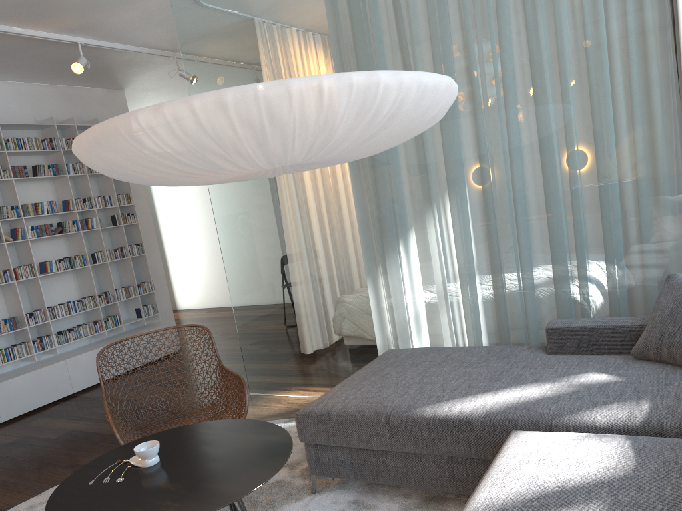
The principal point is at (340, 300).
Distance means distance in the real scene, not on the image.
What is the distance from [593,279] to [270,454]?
73.5 inches

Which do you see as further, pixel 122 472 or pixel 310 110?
pixel 122 472

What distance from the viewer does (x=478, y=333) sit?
3.33m

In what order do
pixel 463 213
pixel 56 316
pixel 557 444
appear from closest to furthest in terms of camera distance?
1. pixel 557 444
2. pixel 463 213
3. pixel 56 316

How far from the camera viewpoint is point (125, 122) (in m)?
1.71

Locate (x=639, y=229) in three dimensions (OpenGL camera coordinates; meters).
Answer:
(1.42, 0.33, -2.79)

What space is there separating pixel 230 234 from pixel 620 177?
8.12 feet

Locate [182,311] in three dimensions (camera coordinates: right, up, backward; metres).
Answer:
(-2.46, -0.18, -9.14)

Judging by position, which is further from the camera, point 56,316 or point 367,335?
point 56,316

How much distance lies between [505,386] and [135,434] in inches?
81.1

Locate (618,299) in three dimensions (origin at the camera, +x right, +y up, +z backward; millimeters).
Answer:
(1372, 0, -2912)

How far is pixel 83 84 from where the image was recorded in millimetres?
5707

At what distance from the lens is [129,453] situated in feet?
7.51

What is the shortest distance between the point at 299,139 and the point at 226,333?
5236 mm

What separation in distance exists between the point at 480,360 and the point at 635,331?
0.68 m

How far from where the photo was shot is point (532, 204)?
3.02 metres

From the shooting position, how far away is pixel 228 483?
1.89m

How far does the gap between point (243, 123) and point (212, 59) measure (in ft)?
8.08

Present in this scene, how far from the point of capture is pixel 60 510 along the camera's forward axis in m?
1.90

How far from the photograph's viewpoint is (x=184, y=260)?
9.02 metres

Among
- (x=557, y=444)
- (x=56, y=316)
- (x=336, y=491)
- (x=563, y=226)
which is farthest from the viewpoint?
(x=56, y=316)

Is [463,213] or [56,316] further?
[56,316]

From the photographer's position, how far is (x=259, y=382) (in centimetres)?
428
